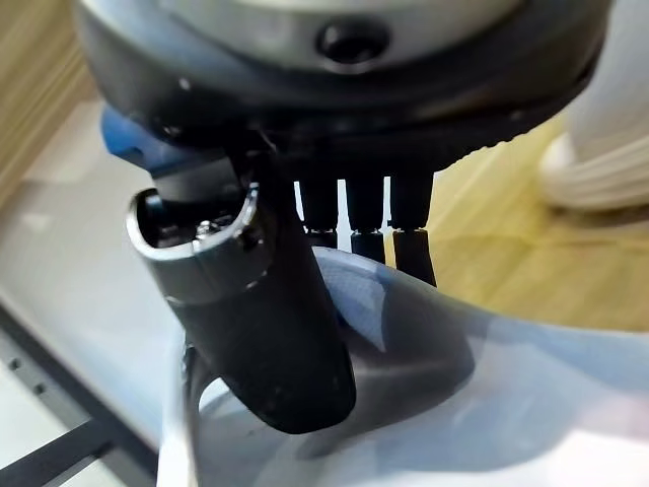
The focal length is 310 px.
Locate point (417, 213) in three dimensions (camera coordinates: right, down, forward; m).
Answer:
(0.041, -0.017, 0.131)

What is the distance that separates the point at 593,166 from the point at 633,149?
20 mm

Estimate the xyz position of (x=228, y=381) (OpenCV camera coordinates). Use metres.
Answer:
(-0.023, 0.032, 0.075)

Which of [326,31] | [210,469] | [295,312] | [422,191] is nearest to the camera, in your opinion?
[326,31]

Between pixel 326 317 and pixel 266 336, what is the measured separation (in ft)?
0.051

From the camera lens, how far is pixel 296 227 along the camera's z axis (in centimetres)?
6.6

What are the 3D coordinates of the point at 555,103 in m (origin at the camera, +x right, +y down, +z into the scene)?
(0.040, -0.025, 0.052)

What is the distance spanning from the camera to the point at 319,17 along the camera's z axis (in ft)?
0.127

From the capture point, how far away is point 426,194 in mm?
127

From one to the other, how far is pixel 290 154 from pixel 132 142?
0.028 m

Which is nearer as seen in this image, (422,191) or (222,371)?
(222,371)

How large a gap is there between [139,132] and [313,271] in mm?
43

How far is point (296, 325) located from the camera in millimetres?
69

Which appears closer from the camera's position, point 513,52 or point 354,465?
point 513,52

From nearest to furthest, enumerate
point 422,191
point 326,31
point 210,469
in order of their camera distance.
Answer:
point 326,31 < point 210,469 < point 422,191

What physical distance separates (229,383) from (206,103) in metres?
0.062

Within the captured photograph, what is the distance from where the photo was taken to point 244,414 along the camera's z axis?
10.0cm

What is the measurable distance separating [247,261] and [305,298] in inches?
0.69

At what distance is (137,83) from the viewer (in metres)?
0.046

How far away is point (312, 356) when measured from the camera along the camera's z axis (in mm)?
75

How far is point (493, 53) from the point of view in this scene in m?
0.042

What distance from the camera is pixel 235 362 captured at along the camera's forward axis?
71 mm
